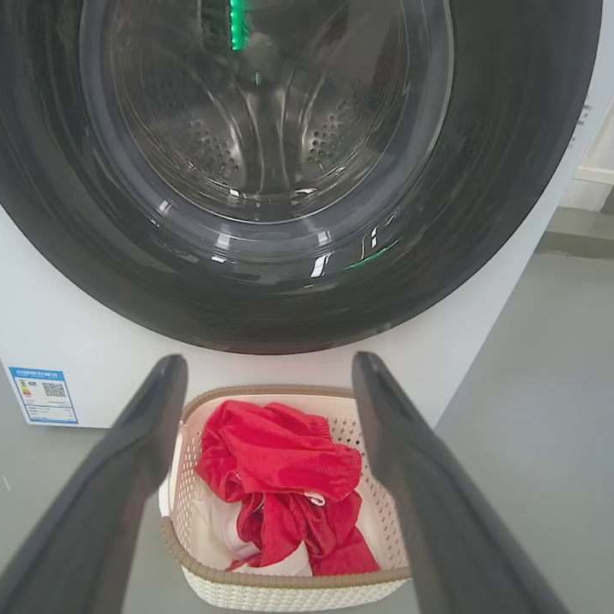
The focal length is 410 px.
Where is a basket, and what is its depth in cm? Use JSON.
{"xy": [239, 591], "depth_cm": 35.1}
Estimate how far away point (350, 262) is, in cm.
40.1
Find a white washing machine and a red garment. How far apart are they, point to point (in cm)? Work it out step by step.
White washing machine: at (251, 177), depth ≈ 40.5 cm
Red garment: at (273, 459), depth ≈ 42.1 cm
Gap in the image plane ≈ 28.5 cm
Depth gap = 42.1 - 40.5 = 1.6 cm
Total distance = sqrt(gap in the image plane^2 + depth gap^2) = sqrt(28.5^2 + 1.6^2) = 28.5 cm
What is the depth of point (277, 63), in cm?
33.8
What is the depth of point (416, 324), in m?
0.48
